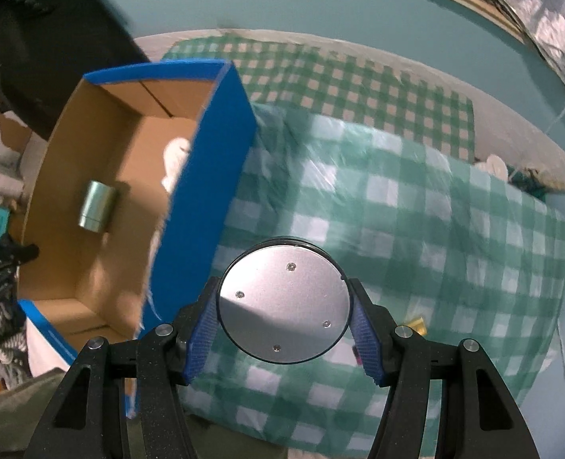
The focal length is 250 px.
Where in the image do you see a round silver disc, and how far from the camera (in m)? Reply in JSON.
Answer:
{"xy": [284, 305], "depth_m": 0.105}

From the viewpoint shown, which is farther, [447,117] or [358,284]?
[447,117]

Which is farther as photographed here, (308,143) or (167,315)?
(308,143)

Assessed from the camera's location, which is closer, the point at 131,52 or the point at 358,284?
the point at 358,284

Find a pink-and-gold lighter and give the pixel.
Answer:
(415, 324)

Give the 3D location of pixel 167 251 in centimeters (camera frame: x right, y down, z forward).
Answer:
(-7.6, 1.5, 15.0)

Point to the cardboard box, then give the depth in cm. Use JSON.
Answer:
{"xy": [198, 187], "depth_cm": 17.2}

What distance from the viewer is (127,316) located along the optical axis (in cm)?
24.9

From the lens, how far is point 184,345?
0.071 meters

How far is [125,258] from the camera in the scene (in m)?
0.258

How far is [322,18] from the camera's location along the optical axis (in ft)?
1.666

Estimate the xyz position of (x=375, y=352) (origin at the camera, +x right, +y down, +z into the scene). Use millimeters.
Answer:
(32, 42, 72)

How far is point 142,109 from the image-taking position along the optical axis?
265 millimetres

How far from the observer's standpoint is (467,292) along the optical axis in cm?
21.1

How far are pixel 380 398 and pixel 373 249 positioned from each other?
0.170 meters

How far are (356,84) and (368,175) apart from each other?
0.530 meters

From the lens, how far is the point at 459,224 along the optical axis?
22.1 centimetres

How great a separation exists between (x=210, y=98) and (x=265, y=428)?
1.082 feet

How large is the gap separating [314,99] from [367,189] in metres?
0.484

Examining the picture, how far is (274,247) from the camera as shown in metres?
0.105
